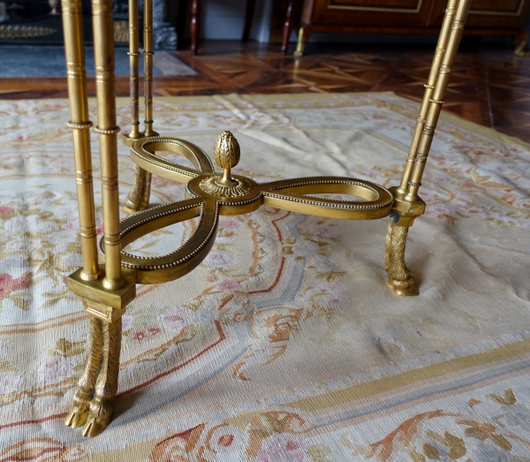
Prompt: Between the oval bronze loop at pixel x=330, y=207 and the hoof shaped foot at pixel x=98, y=417, what's closest to the camera?
[A] the oval bronze loop
[B] the hoof shaped foot
Response: [B] the hoof shaped foot

Prompt: Quick check: how far is the hoof shaped foot at pixel x=98, y=417 from the bronze finial at pixel x=227, y=157?
[A] 71 inches
[B] 42 inches
[C] 14 inches
[D] 24 inches
Response: [C] 14 inches

Prompt: From end to end, how long is the bronze finial at pixel x=227, y=157?
[A] 6 inches
[B] 3 inches
Response: [B] 3 inches

Prompt: Find the true width of the hoof shaped foot at pixel x=98, y=417. (Unit: inches) Round it.
Response: 1 inch

Prompt: Longest side of the oval bronze loop at pixel x=330, y=207 — how long?
[A] 1 inch
[B] 2 inches
[C] 4 inches
[D] 7 inches
Response: [D] 7 inches

